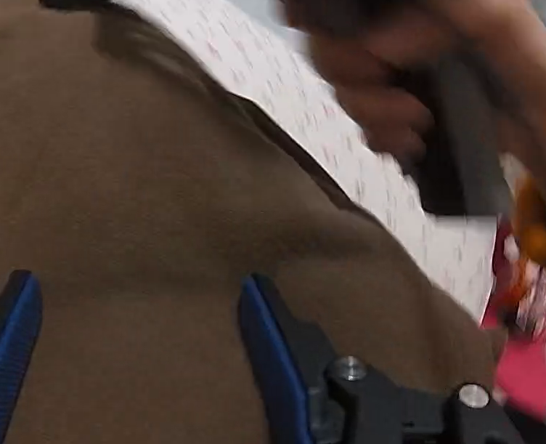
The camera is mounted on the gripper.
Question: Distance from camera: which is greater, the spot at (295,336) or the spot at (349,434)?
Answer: The spot at (295,336)

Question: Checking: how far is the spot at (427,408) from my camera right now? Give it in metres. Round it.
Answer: 0.08 meters

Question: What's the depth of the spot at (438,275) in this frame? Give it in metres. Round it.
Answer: 0.47 meters

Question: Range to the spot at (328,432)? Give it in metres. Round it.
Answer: 0.08 meters

